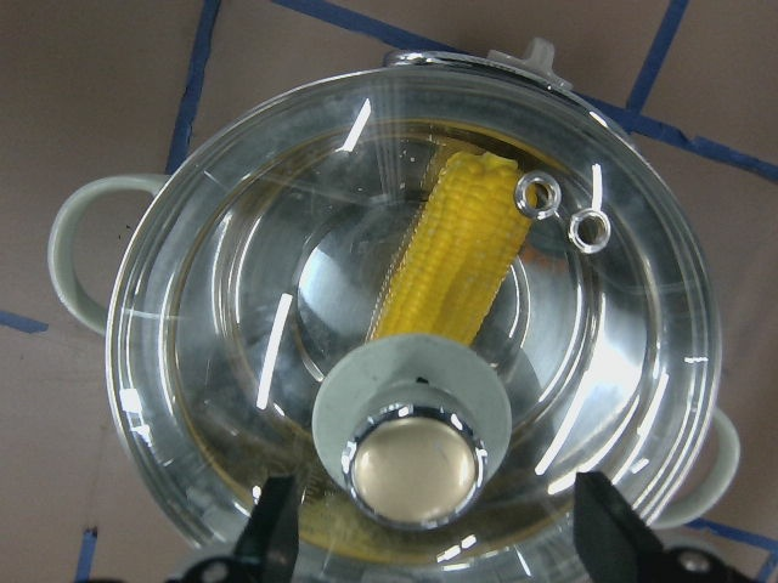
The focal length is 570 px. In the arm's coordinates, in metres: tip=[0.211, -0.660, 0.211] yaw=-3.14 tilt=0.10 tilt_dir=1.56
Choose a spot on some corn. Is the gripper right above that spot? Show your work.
Corn: at (471, 231)
Where the gripper would land: (430, 475)
Error right in the image ~ 0.024 m
Error up in the image ~ 0.063 m
Image right, in the arm's axes = (cos(yaw), sin(yaw)) = (cos(-3.14), sin(-3.14)) = (-1.000, -0.002)
Image up, in the arm's axes = (-sin(yaw), cos(yaw)) = (0.002, -1.000)
Move = error right * image right + error up * image up = 0.024 * (-1.000, -0.002) + 0.063 * (0.002, -1.000) = (-0.024, -0.063) m
Goal = tip + move = (0.211, -0.660) + (-0.024, -0.063) = (0.187, -0.723) m
Length of the move = sqrt((-0.024)**2 + (-0.063)**2) = 0.067 m
Lined up (within 0.02 m)? 0.067 >= 0.02, so no
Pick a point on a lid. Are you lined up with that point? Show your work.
Lid: at (263, 254)
Where the gripper would land: (430, 475)
Error right in the image ~ -0.078 m
Error up in the image ~ 0.048 m
Image right, in the arm's axes = (cos(yaw), sin(yaw)) = (cos(-3.14), sin(-3.14)) = (-1.000, -0.002)
Image up, in the arm's axes = (-sin(yaw), cos(yaw)) = (0.002, -1.000)
Move = error right * image right + error up * image up = -0.078 * (-1.000, -0.002) + 0.048 * (0.002, -1.000) = (0.078, -0.048) m
Goal = tip + move = (0.211, -0.660) + (0.078, -0.048) = (0.289, -0.708) m
Length of the move = sqrt(0.078**2 + (-0.048)**2) = 0.092 m
Lined up (within 0.02 m)? 0.092 >= 0.02, so no
